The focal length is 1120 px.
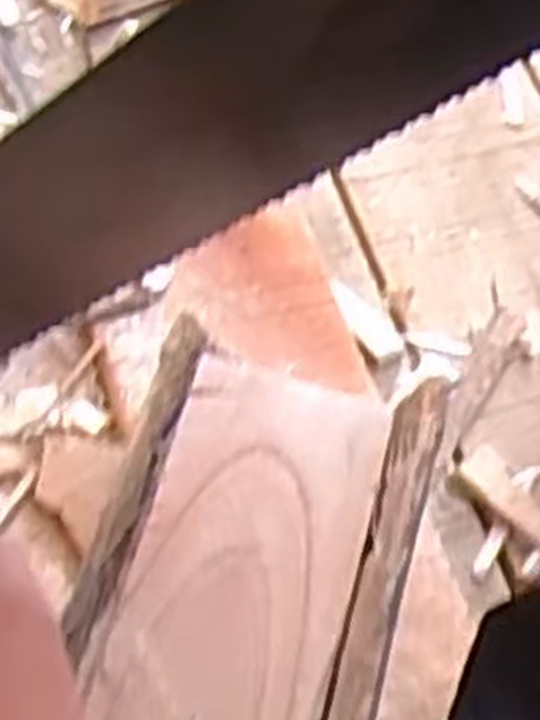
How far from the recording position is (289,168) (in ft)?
0.833

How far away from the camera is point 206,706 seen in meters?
0.302

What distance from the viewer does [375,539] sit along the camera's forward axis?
1.068 feet

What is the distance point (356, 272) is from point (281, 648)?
19.9 cm

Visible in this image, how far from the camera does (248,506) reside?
0.325m

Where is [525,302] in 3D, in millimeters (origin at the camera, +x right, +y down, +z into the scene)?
(104, -25, 476)

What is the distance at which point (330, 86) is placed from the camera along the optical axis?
22.6 cm

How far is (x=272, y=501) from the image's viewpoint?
326mm

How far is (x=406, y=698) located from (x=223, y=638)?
9.0 centimetres

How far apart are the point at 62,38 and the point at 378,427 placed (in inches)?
10.80

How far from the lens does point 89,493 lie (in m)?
0.393

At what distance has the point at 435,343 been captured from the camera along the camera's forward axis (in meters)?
0.461

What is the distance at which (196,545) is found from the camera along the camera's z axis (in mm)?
320

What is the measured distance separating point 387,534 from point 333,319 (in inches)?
4.86

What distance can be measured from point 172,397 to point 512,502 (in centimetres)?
14.4

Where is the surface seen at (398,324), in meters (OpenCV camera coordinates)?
(0.051, -0.015, 0.462)

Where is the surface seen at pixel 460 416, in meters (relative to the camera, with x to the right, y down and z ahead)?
(0.072, 0.021, 0.446)
